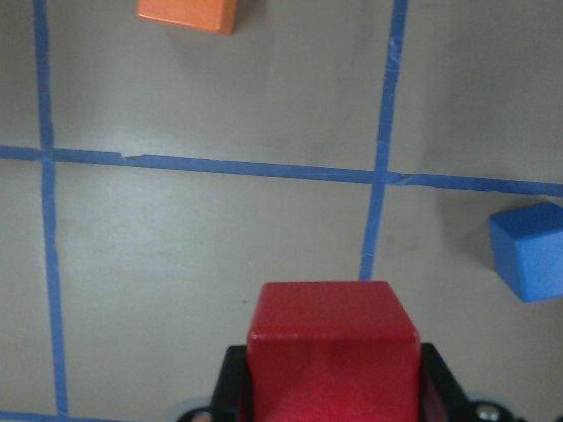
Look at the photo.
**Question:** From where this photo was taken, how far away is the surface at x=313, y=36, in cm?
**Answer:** 31.8

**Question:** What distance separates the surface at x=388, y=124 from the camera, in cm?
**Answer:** 33.3

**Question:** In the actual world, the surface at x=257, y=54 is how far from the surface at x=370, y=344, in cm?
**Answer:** 24.0

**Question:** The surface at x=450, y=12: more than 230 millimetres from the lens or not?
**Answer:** yep

